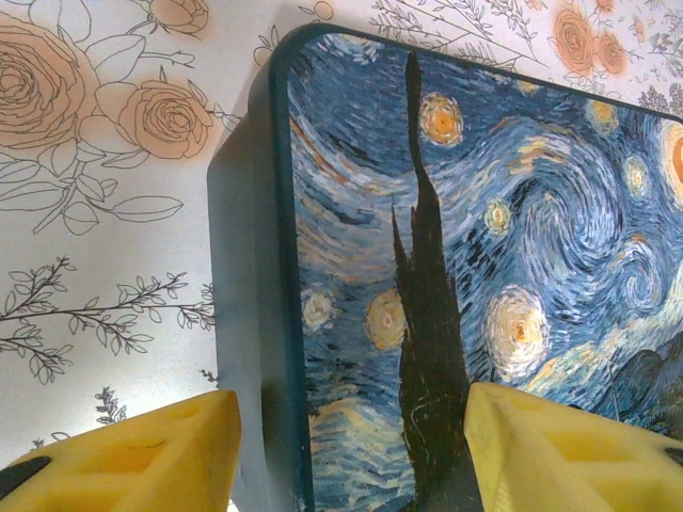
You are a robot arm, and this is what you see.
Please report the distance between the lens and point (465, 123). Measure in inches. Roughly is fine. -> 4 inches
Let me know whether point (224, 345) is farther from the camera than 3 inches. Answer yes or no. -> yes
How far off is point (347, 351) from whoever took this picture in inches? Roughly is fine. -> 3 inches
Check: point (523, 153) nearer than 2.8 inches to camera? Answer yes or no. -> no
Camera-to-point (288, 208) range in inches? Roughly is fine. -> 3 inches
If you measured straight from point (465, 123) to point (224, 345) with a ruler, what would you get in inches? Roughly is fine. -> 4 inches
